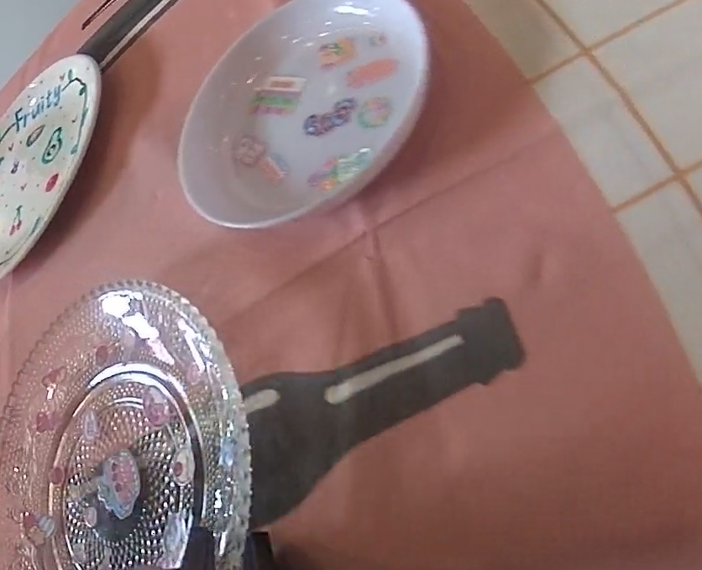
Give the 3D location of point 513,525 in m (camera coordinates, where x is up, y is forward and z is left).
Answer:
(-0.051, 0.130, -0.038)

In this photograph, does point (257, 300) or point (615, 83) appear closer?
point (615, 83)

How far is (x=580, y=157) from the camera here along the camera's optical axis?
0.154 metres

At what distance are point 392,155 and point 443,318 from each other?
48 mm

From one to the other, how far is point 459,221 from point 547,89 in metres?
0.047

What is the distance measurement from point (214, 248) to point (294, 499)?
0.303 feet

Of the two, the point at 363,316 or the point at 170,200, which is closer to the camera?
the point at 363,316

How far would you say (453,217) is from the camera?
167mm

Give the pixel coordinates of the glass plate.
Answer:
(116, 445)

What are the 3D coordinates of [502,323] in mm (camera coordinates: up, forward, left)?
(-8, 150, -37)

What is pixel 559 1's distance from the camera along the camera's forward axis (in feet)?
0.567

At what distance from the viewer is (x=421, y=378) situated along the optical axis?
0.510ft

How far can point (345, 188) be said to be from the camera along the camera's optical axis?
0.572ft

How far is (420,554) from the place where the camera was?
0.138 m

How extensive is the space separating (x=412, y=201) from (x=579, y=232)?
4.9 centimetres

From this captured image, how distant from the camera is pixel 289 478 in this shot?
0.163 meters

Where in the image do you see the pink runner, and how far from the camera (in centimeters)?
[536, 470], 13.2 centimeters

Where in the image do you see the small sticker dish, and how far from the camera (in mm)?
[305,105], 208 mm

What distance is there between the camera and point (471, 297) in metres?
0.156
